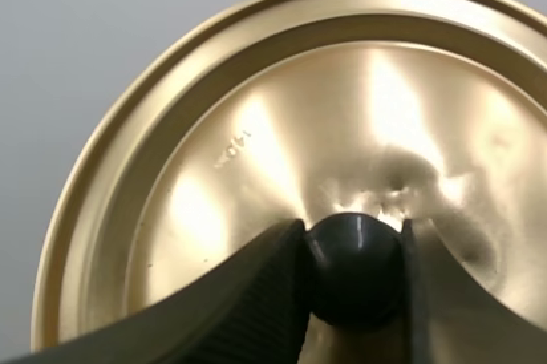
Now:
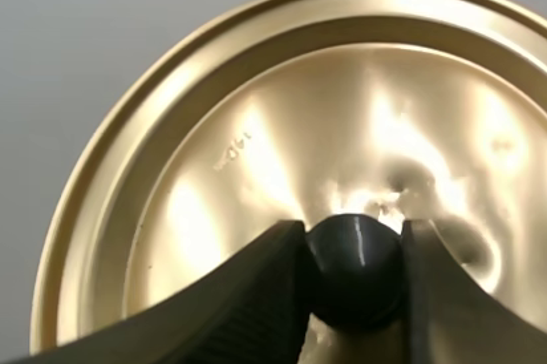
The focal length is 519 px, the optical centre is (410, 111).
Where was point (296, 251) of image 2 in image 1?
on the gripper
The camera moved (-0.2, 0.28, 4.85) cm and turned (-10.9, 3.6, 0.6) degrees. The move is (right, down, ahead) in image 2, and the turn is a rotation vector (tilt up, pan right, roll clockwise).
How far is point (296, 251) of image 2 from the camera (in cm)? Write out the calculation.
Match in image 1: it moves with the camera, so can't triangulate
Depth ≈ 11.5 cm
